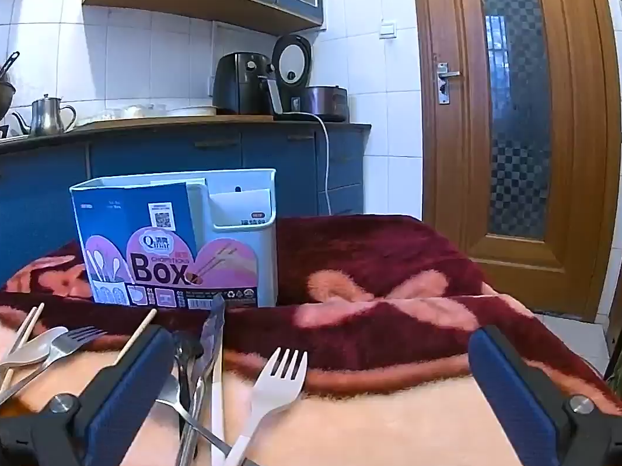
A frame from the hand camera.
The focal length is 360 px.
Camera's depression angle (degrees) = 15
